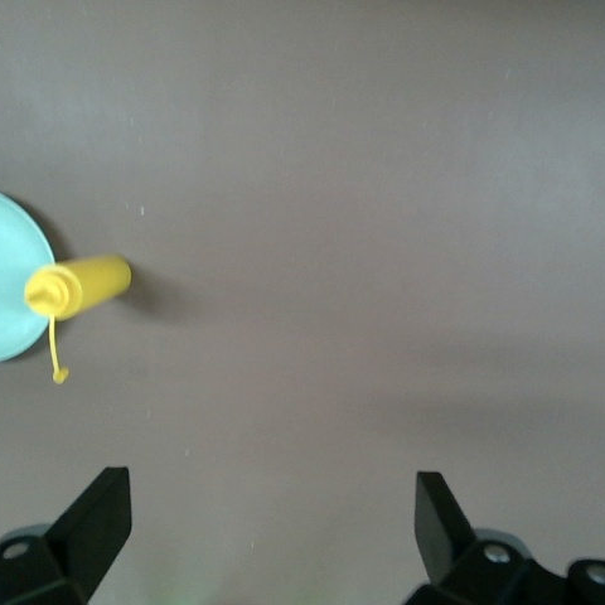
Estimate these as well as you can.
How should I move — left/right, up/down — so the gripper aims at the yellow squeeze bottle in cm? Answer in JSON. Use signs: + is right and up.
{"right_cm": -19.6, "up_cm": 4.4}
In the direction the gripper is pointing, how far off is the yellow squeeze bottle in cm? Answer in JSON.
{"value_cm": 25.8}
